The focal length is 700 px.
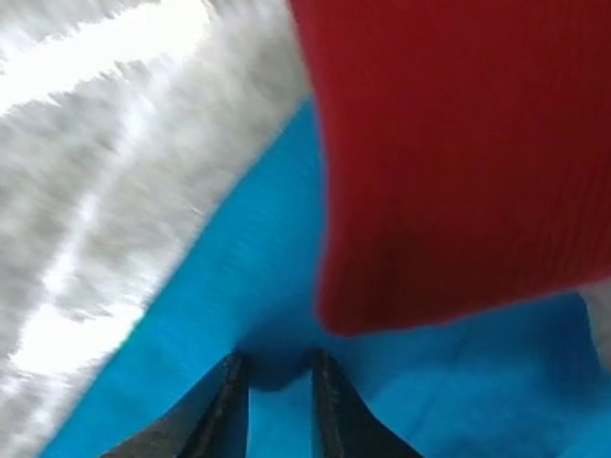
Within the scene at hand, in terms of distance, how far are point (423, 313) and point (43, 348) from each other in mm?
89

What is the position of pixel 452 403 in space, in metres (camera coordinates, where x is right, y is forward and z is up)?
(0.033, 0.154, -0.039)

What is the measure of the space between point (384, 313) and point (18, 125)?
0.08m

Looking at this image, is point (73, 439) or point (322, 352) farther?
point (73, 439)

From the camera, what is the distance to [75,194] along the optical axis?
0.478ft

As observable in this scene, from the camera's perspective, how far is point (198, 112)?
137 mm

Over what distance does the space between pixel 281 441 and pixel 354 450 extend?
0.248 feet

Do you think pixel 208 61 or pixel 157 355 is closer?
pixel 208 61

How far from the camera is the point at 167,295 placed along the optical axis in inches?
5.98

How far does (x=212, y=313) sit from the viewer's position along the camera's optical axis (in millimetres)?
153

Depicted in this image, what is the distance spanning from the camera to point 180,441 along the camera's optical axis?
3.76 inches

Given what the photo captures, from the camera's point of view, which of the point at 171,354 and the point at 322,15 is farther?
the point at 171,354

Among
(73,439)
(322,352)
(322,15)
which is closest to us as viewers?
(322,15)

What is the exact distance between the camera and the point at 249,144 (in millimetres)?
138

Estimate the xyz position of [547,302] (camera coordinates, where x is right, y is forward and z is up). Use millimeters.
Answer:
(50, 142, -15)

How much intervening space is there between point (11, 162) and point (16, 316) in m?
0.04

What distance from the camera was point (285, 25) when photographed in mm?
130

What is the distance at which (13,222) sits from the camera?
149mm

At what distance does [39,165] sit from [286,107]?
0.173 ft

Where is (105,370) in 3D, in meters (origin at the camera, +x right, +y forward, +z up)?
(-0.047, 0.161, -0.033)

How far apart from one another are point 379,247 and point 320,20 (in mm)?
42

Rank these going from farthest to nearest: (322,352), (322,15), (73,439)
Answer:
(73,439), (322,352), (322,15)

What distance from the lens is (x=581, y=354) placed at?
14.5cm
